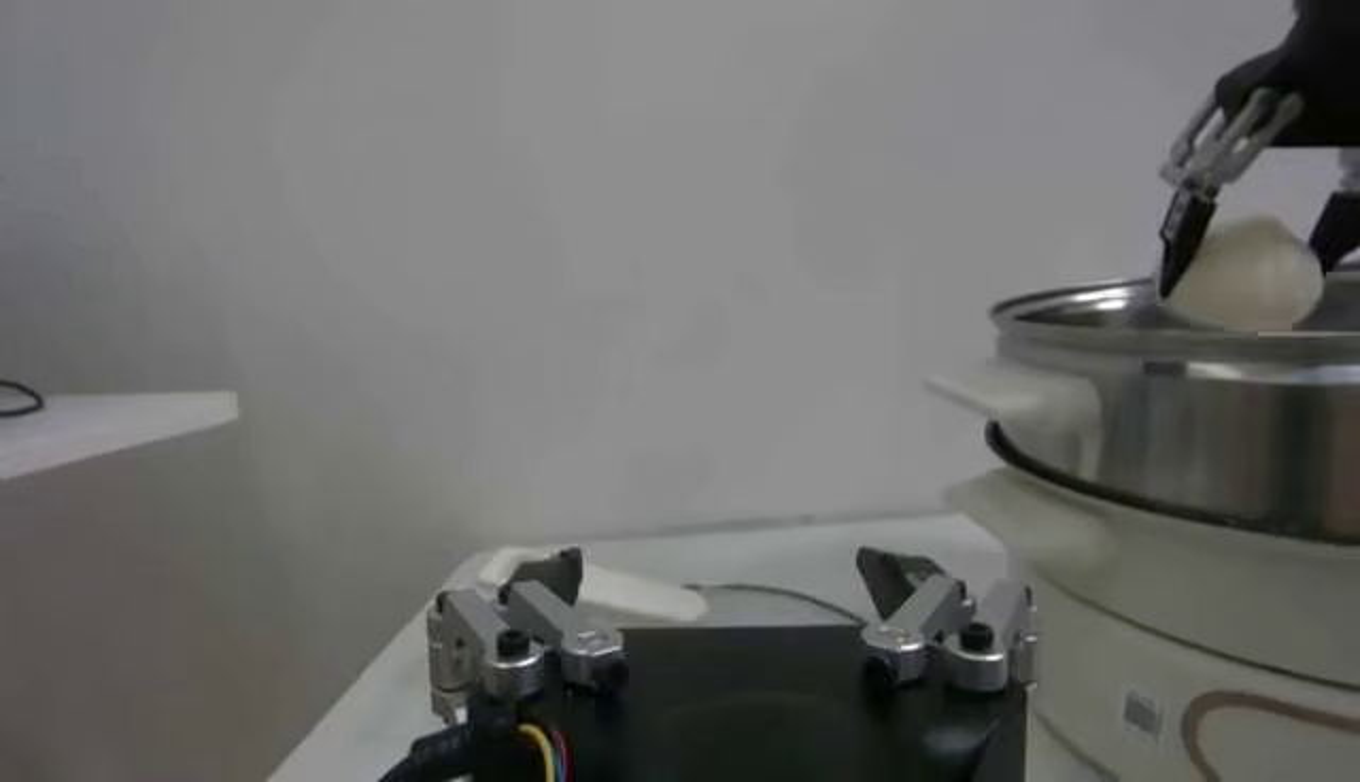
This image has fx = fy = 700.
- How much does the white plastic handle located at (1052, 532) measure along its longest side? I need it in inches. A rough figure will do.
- About 3 inches.
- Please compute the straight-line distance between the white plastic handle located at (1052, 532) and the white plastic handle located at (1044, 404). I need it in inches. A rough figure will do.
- About 2 inches.
